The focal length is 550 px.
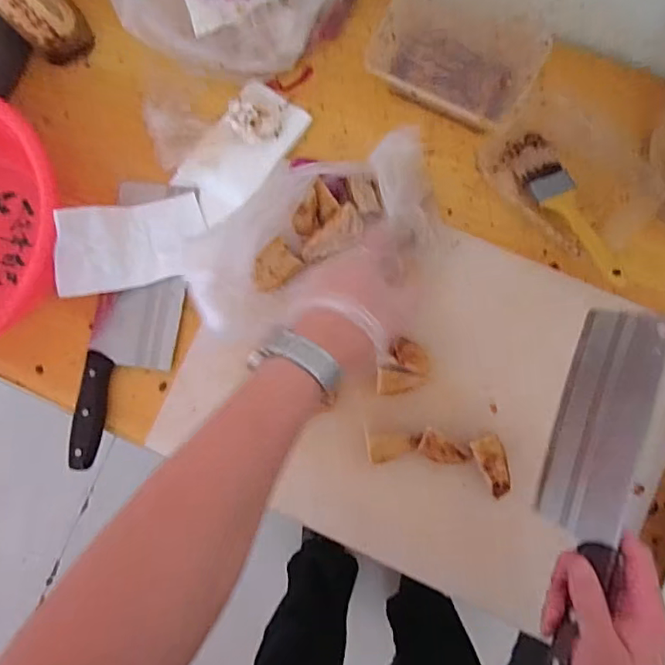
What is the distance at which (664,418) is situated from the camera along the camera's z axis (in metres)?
0.547

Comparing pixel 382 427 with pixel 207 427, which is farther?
pixel 382 427

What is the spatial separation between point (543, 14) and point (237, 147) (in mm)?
363

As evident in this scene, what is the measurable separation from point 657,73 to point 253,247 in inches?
18.17

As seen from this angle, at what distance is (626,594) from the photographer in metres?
0.404

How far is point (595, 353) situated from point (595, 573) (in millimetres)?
180

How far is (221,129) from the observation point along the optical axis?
2.003ft

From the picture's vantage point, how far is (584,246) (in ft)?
1.681

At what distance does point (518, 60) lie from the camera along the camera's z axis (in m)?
0.554

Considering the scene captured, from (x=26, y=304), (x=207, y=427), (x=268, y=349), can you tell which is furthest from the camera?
(x=26, y=304)

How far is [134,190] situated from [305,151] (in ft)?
0.668

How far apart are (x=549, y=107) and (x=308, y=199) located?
264 mm

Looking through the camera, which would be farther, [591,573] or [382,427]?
[382,427]

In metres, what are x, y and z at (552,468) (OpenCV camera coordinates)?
(0.199, 0.122, 0.492)

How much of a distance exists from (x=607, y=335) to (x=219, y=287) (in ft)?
1.108

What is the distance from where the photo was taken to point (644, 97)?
570 mm

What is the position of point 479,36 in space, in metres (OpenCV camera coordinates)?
(0.152, -0.305, 0.555)

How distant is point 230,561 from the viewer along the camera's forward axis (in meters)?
0.336

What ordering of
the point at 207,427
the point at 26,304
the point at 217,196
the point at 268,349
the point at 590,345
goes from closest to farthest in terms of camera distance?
the point at 207,427, the point at 268,349, the point at 590,345, the point at 26,304, the point at 217,196

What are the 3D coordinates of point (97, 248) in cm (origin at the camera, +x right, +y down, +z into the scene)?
(-24.8, -9.0, 58.2)

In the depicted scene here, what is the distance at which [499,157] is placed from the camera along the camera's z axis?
58.7 cm

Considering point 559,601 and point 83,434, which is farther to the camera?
point 83,434

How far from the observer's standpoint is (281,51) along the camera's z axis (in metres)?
0.585
